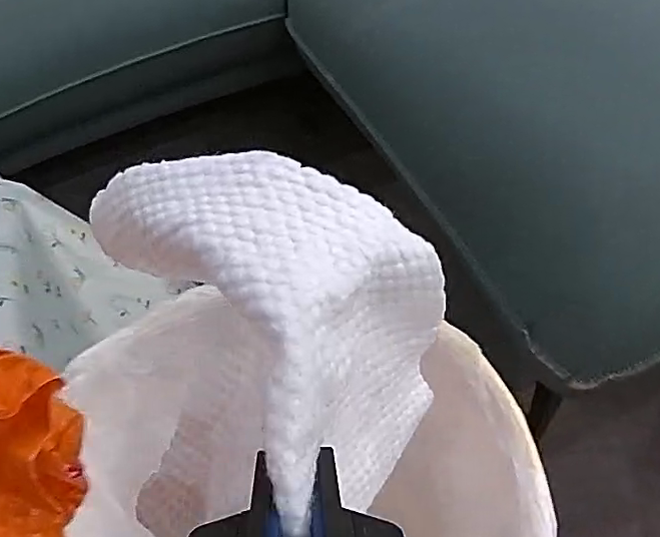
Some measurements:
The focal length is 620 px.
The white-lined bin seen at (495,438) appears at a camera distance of 28.6 centimetres.
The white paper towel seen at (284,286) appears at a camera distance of 11.6 centimetres.
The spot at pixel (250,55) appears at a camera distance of 96.5 centimetres.
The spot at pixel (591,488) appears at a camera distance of 69.3 centimetres.
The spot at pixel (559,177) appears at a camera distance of 50.3 centimetres.
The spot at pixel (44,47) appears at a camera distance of 82.2 centimetres.
